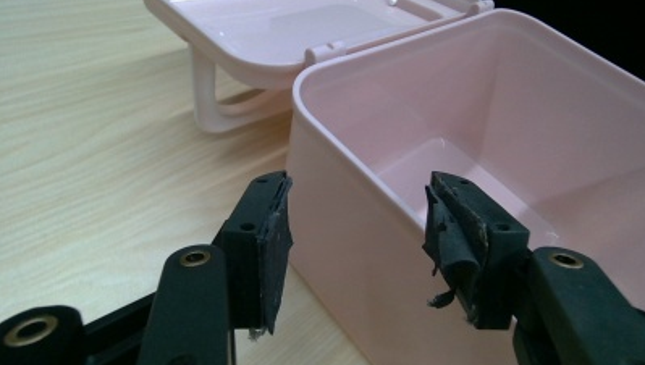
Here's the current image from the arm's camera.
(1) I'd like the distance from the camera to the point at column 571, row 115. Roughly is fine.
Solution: about 25 cm
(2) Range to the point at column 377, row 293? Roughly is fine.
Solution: about 16 cm
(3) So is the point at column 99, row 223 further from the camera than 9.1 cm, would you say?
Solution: yes
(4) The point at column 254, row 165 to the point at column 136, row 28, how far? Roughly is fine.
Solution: about 21 cm
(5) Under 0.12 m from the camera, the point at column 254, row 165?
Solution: no
